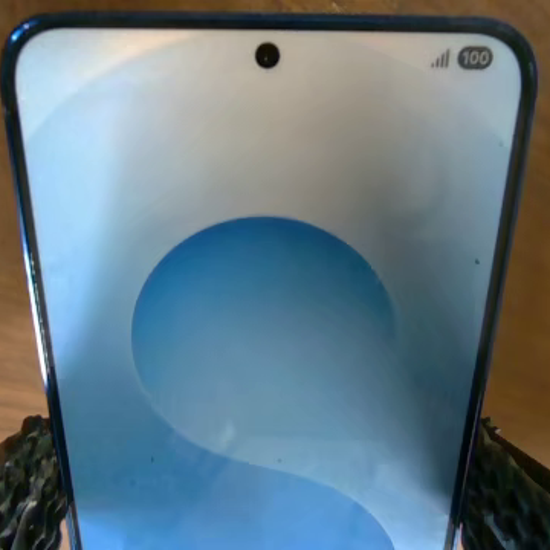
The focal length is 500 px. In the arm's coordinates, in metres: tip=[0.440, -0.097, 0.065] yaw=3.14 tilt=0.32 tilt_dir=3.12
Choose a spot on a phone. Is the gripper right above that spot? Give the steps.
Phone: at (268, 159)
Where the gripper would land: (269, 451)
Gap right in the picture ≈ 0.000 m
Gap up in the picture ≈ 0.056 m
Picture right, in the arm's axes = (cos(yaw), sin(yaw)) = (cos(3.14), sin(3.14)) = (-1.000, 0.002)
Picture up, in the arm's axes = (-sin(yaw), cos(yaw)) = (-0.002, -1.000)
Move = gap right * picture right + gap up * picture up = 0.000 * (-1.000, 0.002) + 0.056 * (-0.002, -1.000) = (0.000, -0.056) m
Target = tip + move = (0.440, -0.097) + (0.000, -0.056) = (0.440, -0.153) m
Distance to move = sqrt(0.000^2 + (-0.056)^2) = 0.056 m
Lined up (within 0.02 m)? 0.056 >= 0.02, so no
